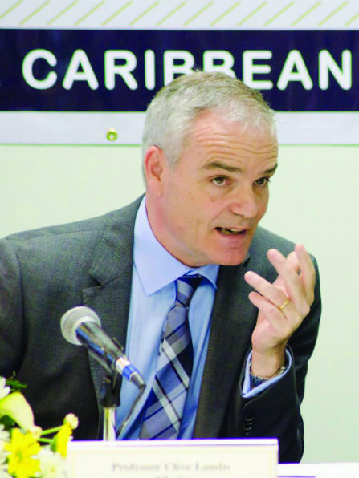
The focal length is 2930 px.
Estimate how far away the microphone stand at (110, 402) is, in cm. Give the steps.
Edge pixels: (113, 371), (106, 441)
Real size across the view ≈ 11.4 cm
Apparent size = √((113 − 106)² + (441 − 371)²) = 70 px
Depth = focal length × real size ÷ apparent size = 2930 × 11.4 ÷ 70 = 477.2 cm
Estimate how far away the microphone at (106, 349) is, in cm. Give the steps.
Edge pixels: (66, 311), (143, 388)
Real size across the view ≈ 17.8 cm
Apparent size = √((143 − 66)² + (388 − 311)²) = 109 px
Depth = focal length × real size ÷ apparent size = 2930 × 17.8 ÷ 109 = 478.5 cm
